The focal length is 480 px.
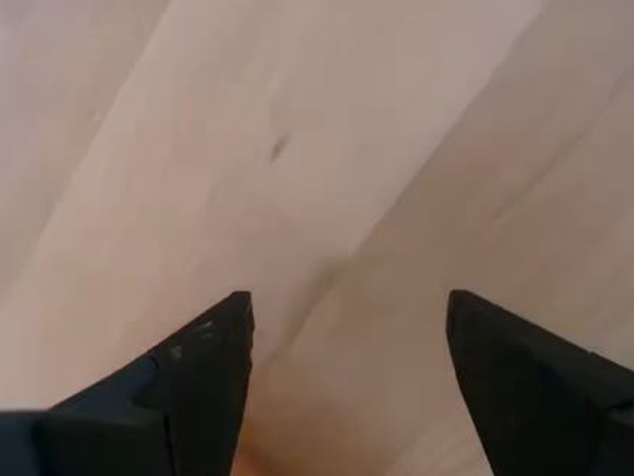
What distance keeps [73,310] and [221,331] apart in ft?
0.368

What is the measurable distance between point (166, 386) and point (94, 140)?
0.123m

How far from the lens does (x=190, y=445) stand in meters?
0.067

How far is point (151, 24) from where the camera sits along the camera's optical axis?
15.0 cm

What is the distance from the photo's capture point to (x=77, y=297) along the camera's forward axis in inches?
6.59

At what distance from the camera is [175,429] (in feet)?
0.200

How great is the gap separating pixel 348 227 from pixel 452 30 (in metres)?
0.060

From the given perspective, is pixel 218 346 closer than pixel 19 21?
Yes

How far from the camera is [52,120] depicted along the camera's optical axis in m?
0.163

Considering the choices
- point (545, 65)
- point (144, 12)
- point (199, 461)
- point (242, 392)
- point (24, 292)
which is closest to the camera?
point (199, 461)

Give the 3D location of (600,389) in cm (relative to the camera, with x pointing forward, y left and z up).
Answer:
(6.4, -3.7, -2.0)

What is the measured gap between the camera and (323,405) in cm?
14.9

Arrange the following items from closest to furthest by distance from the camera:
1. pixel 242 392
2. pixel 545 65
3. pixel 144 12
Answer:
pixel 242 392
pixel 545 65
pixel 144 12

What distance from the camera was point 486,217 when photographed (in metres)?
0.132

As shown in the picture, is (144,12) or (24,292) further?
(24,292)

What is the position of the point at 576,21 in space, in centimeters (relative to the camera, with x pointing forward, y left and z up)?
(12.2, -6.6, 5.5)

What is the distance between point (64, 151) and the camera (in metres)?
0.163

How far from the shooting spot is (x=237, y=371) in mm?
90

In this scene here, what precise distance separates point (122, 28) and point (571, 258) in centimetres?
15.1

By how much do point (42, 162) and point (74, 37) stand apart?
44 mm

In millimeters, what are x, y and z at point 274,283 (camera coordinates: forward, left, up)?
(149, 13, -14)

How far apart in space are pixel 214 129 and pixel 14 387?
127 millimetres

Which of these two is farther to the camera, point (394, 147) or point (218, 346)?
point (394, 147)
